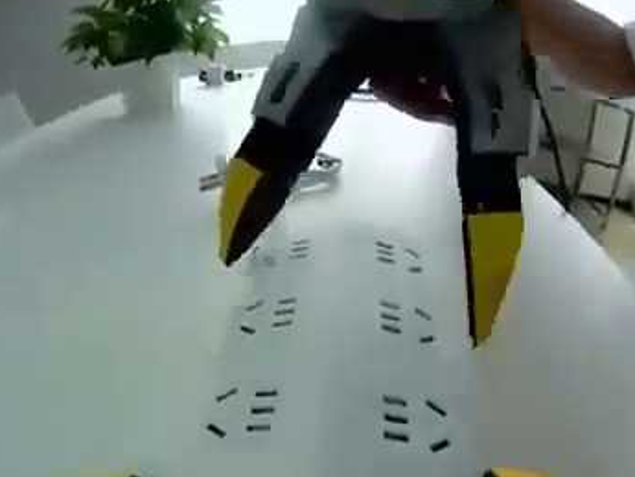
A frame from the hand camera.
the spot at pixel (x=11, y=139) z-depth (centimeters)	109.3
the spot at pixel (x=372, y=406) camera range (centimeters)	11.0
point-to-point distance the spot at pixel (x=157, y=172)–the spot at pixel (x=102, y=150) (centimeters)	20.9
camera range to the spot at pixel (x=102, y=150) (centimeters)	52.8
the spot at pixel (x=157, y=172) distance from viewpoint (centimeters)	40.4
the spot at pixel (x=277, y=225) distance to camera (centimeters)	28.0
